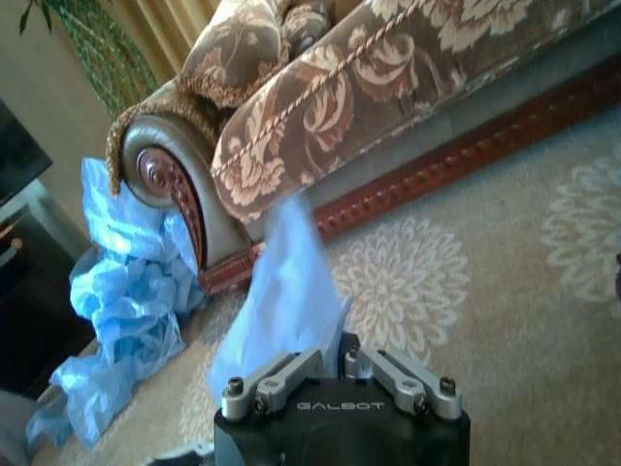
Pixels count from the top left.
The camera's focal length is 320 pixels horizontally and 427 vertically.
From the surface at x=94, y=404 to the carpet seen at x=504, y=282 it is 138.1 centimetres.
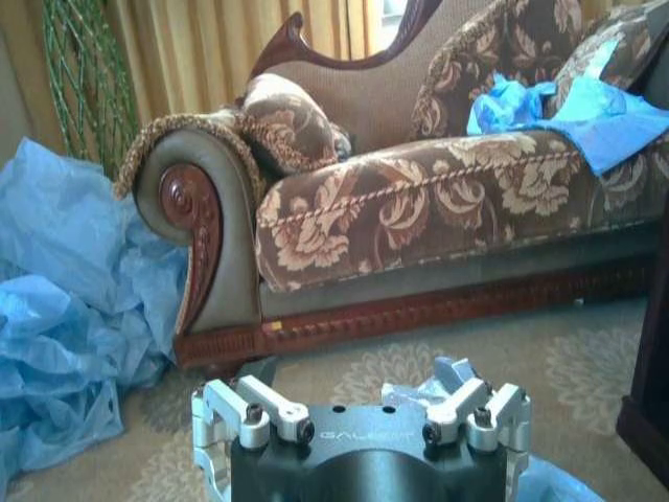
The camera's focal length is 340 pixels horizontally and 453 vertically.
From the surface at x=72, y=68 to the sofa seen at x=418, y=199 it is 166.1 centimetres.
